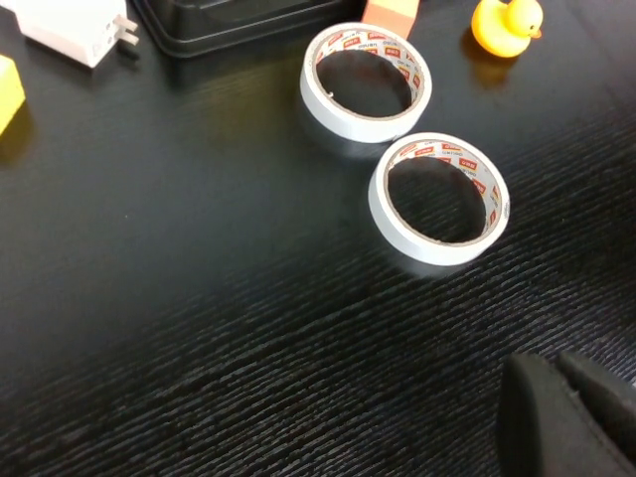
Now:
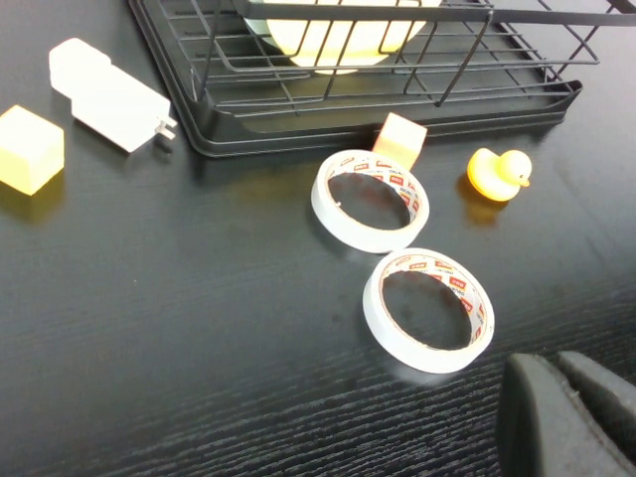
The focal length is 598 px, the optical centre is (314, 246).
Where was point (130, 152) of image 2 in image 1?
[93, 67]
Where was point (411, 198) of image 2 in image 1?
[411, 71]
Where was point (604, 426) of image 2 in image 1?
on the gripper
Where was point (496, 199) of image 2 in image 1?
[505, 55]
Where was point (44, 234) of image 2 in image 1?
[20, 178]
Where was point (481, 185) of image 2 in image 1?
[488, 41]
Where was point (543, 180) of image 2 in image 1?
[555, 23]
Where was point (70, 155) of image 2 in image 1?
[29, 84]
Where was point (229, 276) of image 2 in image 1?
[224, 195]
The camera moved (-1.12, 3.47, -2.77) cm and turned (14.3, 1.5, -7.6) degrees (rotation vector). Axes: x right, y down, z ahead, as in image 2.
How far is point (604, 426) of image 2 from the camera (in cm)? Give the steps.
Same point in image 1: it moves with the camera, so can't triangulate
Depth ≈ 8.8 cm
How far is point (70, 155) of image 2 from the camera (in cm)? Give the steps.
Same point in image 1: (29, 84)
Lens distortion: small
Corrected for the turn = (29, 84) rotated by (-14.3, -1.5, 7.6) degrees = (36, 200)
Disparity in y = 200 − 155 = 45 px
Pixels from centre = 200 − 246 = -46 px
Depth = (focal length × move down − pixels from centre × move ahead) / disparity = (598 × 3.47 − (-46) × (-2.77)) / 45 = (2075.06 − 127.42) / 45 = 1947.64 / 45 = 43.3 cm
